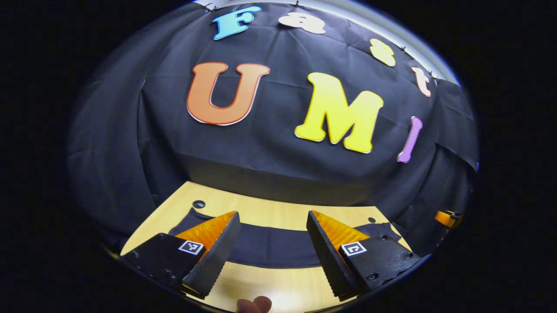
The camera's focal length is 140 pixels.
What is the Euclidean distance between the jeans at pixel x=270, y=248 and pixel x=189, y=151?
About 18.7 inches
What is the Euclidean distance between pixel x=240, y=68 and pixel x=195, y=149?
About 14.8 inches
What is the Euclidean distance between pixel x=169, y=141 and pixel x=279, y=161?
About 18.1 inches
What is the Euclidean distance between pixel x=202, y=68 and pixel x=319, y=240?
About 24.6 inches
Compute the depth of the jeans at pixel x=270, y=248 in camera coordinates.
About 13.1 inches
